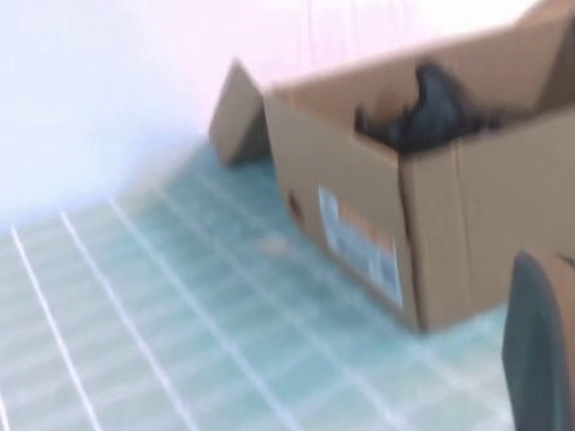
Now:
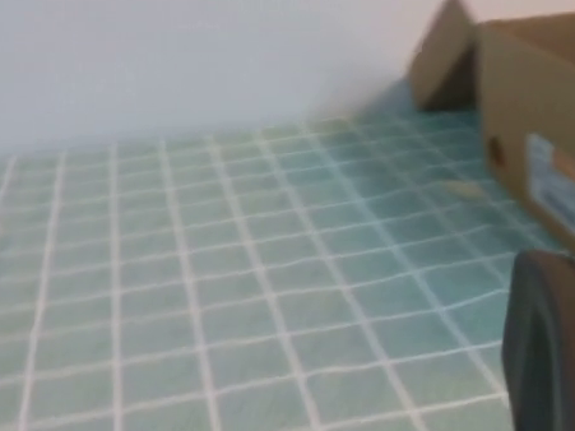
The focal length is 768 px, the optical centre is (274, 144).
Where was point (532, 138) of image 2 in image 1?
[321, 192]
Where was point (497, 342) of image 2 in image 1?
[312, 406]
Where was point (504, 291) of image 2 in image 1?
[316, 350]
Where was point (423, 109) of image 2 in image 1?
[229, 165]
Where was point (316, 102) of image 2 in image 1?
[123, 176]
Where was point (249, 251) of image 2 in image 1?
[65, 359]
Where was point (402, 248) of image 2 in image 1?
[218, 322]
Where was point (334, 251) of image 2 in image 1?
[152, 341]
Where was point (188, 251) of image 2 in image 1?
out of view
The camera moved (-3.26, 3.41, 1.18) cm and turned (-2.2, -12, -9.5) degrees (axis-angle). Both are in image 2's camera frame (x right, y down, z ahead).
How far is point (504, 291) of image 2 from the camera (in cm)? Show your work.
Same point in image 1: (316, 350)
Lens distortion: small
Without the rotation = (316, 350) rotated by (2.2, 12, 9.5) degrees = (446, 342)
Shift in x = 446 - 504 = -58 px
Pixels from centre = 446 - 274 = 172 px
Depth = (focal length · move right - pixels from centre · move ahead) / shift = (768 · (-3.26) - 172 · 1.18) / (-58) = (-2503.68 - 202.96) / (-58) = -2706.64 / (-58) = 46.7 cm
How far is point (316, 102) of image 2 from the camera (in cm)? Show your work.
Same point in image 1: (123, 176)
Lens distortion: small
Without the rotation = (123, 176) rotated by (2.2, 12, 9.5) degrees = (284, 135)
Shift in y = 135 - 102 = 33 px
Pixels from centre = 135 - 144 = -9 px
Depth = (focal length · move down - pixels from centre · move ahead) / shift = (768 · 3.41 - (-9) · 1.18) / 33 = (2618.88 - (-10.62)) / 33 = 2629.5 / 33 = 79.7 cm
